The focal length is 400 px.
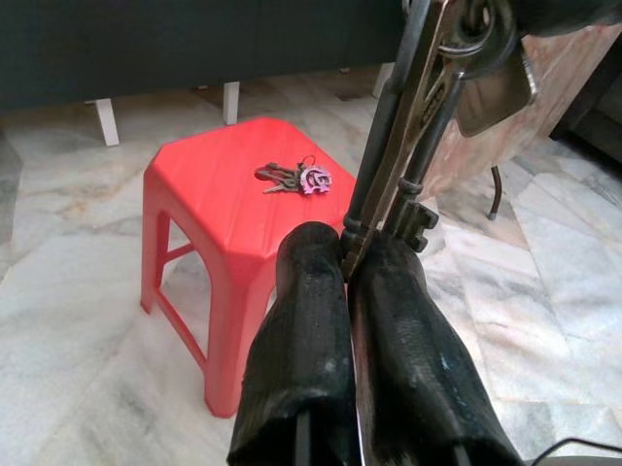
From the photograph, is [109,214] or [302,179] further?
[109,214]

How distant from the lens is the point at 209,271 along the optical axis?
22.02 inches

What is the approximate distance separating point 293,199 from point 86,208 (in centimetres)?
75.4

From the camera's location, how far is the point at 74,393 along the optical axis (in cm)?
77.5

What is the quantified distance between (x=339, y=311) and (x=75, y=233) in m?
1.125

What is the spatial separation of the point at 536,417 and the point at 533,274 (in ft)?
1.554

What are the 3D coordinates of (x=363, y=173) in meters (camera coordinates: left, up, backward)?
(-0.011, 0.014, -0.090)

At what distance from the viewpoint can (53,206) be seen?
1047 millimetres

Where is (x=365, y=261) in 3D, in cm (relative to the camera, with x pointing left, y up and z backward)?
(-1.1, -0.6, -8.5)

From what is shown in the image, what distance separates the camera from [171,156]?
23.76 inches

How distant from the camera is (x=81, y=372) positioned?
0.801 meters

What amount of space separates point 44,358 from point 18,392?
0.230 feet

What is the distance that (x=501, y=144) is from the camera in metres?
1.151

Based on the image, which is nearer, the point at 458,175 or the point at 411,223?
the point at 411,223

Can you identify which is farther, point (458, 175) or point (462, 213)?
point (462, 213)

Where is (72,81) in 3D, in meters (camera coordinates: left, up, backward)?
(0.588, 0.375, -0.946)

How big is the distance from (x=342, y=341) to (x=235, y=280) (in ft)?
1.590

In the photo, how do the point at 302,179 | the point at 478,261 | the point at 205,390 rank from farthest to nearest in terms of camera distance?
the point at 478,261
the point at 205,390
the point at 302,179

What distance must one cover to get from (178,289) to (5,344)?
0.354 m

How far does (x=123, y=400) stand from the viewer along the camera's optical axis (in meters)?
0.782

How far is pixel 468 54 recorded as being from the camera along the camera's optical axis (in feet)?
0.253

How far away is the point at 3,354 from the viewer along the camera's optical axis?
0.796 metres

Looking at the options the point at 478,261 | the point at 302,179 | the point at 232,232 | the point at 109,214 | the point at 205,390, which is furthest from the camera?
the point at 478,261
